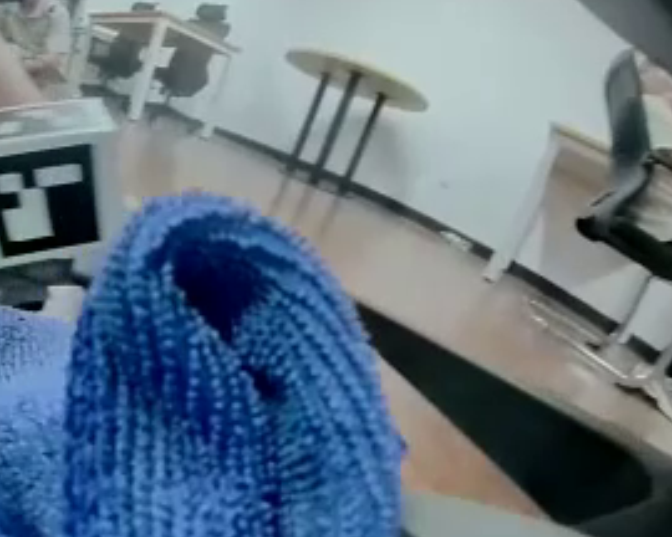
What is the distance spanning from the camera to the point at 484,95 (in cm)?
246.6

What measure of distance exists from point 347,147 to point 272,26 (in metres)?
1.276

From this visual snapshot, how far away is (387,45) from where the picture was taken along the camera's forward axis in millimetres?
2586

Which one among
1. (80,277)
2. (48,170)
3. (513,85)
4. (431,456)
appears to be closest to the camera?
(48,170)

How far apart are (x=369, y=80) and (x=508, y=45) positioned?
1.031 m

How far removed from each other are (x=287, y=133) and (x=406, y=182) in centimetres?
96.8

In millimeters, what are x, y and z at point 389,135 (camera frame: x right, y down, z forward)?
(400, -914, 2641)

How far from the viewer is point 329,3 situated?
266.1 centimetres

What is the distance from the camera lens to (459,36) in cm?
245.9

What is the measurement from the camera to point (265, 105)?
285.4 cm

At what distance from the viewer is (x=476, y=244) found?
2549mm

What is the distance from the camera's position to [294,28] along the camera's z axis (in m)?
2.748

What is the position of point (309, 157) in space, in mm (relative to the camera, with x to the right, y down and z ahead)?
(-167, -812, 2741)

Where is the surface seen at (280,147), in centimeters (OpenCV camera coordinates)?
(-40.0, -93.9, 284.3)

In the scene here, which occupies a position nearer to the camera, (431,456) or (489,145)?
(431,456)

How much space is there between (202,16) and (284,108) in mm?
1322

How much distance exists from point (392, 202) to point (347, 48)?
120.3 centimetres

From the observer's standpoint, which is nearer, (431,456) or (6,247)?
(6,247)

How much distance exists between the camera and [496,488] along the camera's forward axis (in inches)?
14.65

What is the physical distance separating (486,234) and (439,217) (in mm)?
323

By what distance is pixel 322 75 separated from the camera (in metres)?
2.479

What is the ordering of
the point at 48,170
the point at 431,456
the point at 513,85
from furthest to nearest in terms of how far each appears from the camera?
the point at 513,85 → the point at 431,456 → the point at 48,170

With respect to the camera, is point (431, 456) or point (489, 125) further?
point (489, 125)
